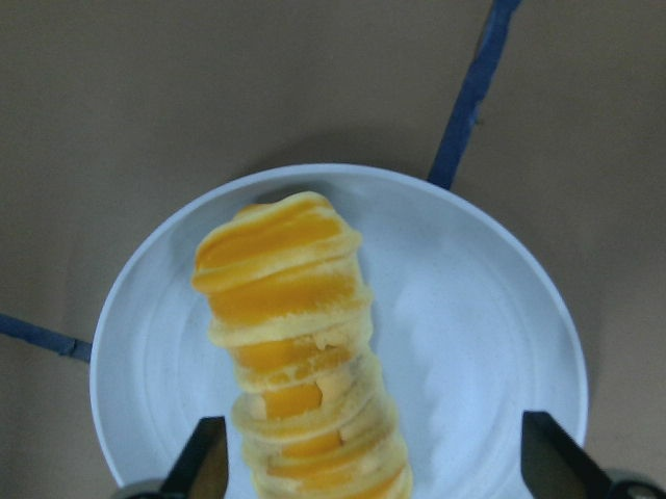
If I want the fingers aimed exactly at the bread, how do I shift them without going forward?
Left 1.0 inches, up 0.8 inches.
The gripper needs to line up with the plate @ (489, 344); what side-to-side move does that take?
Right 2.1 inches.
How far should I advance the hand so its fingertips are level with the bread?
Around 0.4 inches.
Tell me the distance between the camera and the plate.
Around 8.1 inches.
